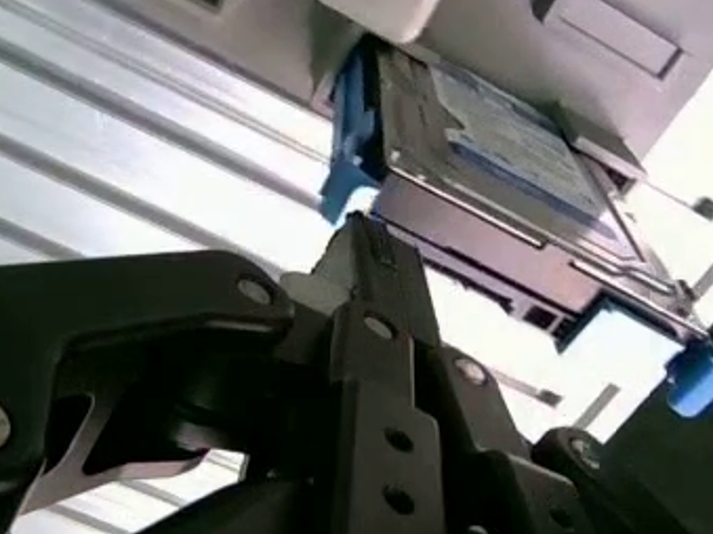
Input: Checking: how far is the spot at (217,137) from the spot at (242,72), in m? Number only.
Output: 0.030
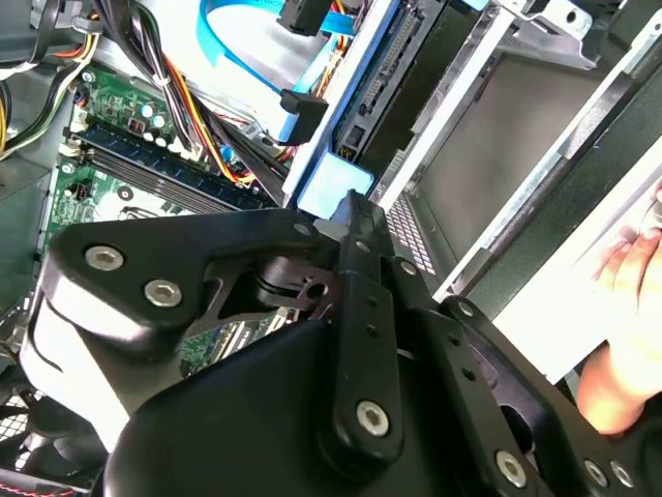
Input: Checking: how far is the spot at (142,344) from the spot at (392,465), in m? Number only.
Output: 0.045
